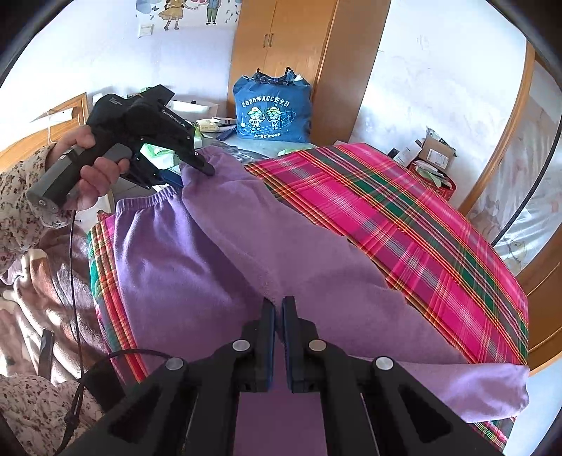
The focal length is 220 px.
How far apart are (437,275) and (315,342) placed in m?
0.311

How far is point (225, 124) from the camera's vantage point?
0.770 m

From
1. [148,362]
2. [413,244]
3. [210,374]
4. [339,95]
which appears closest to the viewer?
[210,374]

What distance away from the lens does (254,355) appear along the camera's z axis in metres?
0.077

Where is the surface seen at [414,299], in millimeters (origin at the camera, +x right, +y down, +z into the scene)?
(182, 71, 244)

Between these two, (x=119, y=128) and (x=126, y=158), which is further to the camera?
(x=126, y=158)

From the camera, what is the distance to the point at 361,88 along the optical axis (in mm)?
1071

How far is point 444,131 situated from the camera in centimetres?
87.5

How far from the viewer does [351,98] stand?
109.0cm

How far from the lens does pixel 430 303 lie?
0.242 m

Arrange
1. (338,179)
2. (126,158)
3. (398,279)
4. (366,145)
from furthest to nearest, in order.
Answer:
(366,145)
(338,179)
(398,279)
(126,158)

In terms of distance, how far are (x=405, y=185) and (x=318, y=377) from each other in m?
0.530

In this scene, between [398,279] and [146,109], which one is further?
[398,279]

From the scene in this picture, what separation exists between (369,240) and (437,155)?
1092mm

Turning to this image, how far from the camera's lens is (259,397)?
153 mm

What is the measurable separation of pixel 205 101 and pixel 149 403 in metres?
1.717

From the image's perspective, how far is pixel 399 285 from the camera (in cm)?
25.6

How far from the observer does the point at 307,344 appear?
0.272ft

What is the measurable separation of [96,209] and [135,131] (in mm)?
749

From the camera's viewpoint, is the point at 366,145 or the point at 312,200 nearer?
the point at 312,200

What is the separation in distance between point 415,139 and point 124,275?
5.006 ft

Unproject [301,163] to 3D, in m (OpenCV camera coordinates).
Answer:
(0.044, -0.166, 0.412)

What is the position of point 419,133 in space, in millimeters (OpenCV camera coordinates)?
(881, -709, 1013)
